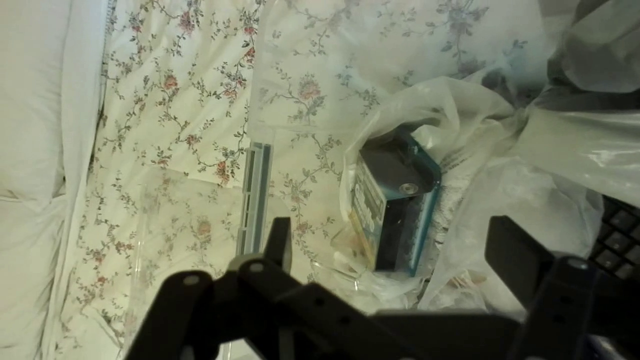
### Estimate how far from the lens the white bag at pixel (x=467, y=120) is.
30.2 cm or so.

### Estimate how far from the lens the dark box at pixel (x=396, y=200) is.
28.5 cm or so.

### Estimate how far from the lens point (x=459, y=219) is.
30.5 cm or so.

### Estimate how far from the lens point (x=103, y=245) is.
88.8 cm or so.

